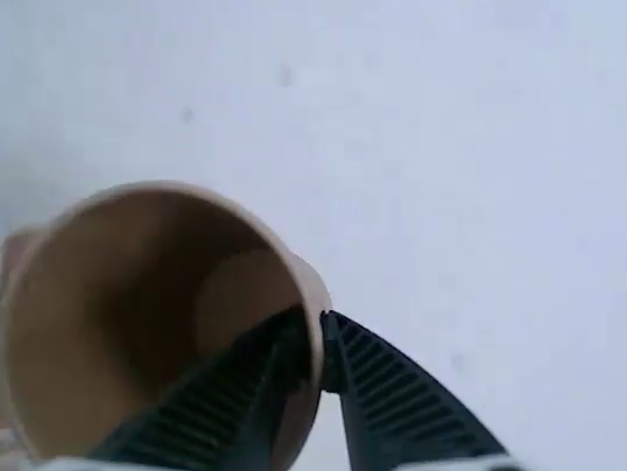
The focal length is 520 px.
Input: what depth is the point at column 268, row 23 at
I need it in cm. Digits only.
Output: 33.1
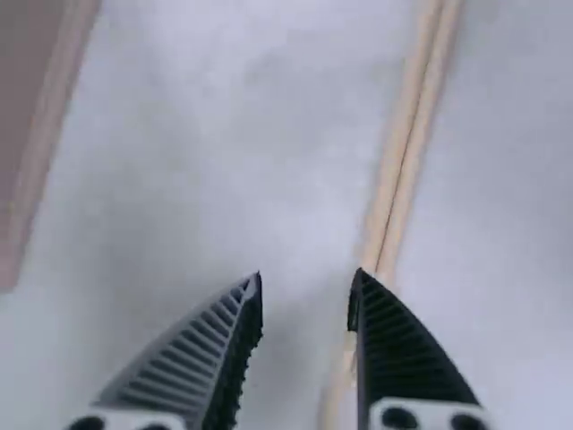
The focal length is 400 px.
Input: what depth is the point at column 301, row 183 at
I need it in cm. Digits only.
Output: 15.8
